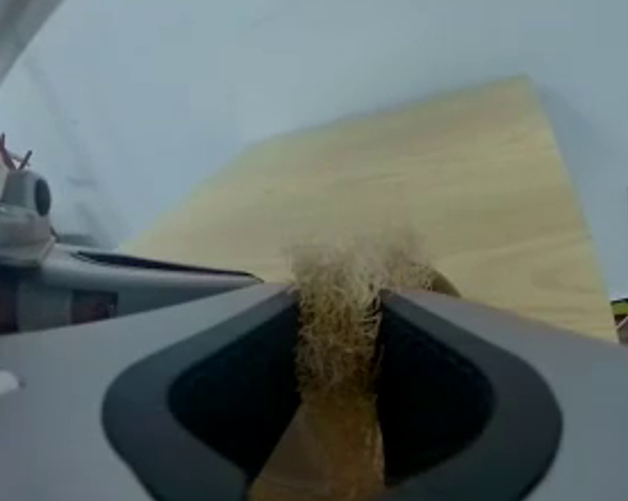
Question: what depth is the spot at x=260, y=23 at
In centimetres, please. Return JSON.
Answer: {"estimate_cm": 51.4}

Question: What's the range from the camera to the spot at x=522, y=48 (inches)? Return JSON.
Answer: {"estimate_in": 15.2}

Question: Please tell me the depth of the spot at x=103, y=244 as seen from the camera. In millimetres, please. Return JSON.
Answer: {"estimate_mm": 1448}

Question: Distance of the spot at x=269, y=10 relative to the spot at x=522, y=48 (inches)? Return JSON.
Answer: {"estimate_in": 16.9}

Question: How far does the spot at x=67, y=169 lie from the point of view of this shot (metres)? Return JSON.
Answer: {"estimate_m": 1.196}

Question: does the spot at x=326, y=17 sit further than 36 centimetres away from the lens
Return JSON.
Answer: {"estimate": true}

